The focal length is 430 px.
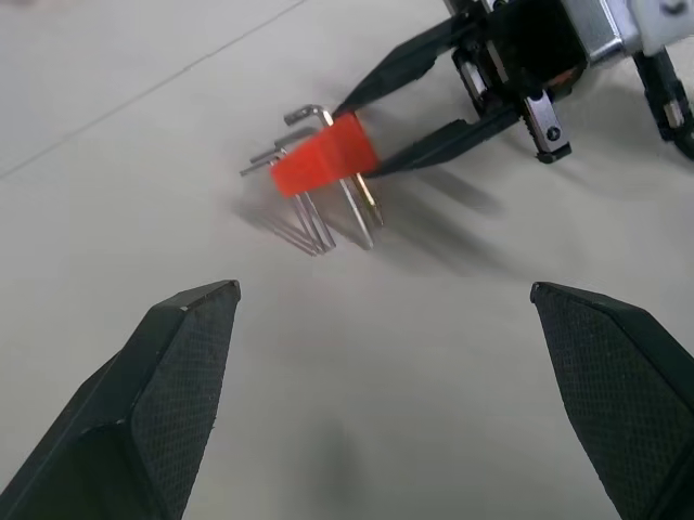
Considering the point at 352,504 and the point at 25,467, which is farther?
the point at 352,504

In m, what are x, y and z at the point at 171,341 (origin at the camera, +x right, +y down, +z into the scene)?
(-0.028, 0.012, 0.067)

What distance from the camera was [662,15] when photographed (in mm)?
130

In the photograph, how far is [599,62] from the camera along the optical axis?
0.462 feet

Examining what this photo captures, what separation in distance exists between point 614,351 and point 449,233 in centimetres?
13.3

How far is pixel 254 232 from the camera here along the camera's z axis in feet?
0.71

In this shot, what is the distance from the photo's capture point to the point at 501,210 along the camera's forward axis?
0.20 metres

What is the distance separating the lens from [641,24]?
13.2 centimetres

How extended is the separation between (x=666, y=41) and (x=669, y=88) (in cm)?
2.6

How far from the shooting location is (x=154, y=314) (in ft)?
0.24

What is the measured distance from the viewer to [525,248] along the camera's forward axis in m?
0.19

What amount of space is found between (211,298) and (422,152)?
0.433ft

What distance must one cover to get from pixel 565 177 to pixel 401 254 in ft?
0.31

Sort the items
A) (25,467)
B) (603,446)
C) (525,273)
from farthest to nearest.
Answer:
(525,273) → (603,446) → (25,467)

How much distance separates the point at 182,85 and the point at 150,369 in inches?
10.97

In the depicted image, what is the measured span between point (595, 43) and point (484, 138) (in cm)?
5.6

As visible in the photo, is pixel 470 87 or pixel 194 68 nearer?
pixel 470 87

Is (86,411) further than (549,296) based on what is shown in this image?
No

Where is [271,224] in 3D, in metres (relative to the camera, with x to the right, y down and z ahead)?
(-0.039, -0.019, 0.217)

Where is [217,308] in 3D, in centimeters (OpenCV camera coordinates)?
(-2.7, 0.9, 8.8)

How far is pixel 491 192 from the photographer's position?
212 mm

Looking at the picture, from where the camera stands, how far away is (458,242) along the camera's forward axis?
0.20 meters

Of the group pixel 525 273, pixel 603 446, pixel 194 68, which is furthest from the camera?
pixel 194 68
